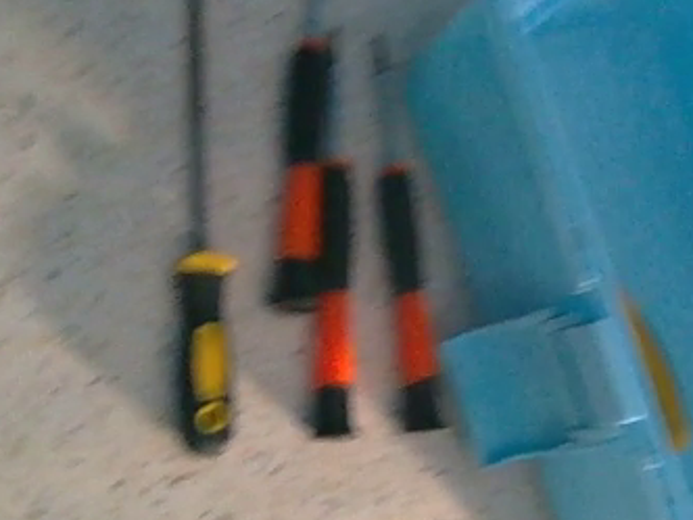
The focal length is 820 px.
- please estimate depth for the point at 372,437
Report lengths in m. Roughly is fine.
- 0.27 m
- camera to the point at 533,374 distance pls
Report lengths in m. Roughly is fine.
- 0.26 m
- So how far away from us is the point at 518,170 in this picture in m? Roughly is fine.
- 0.25 m
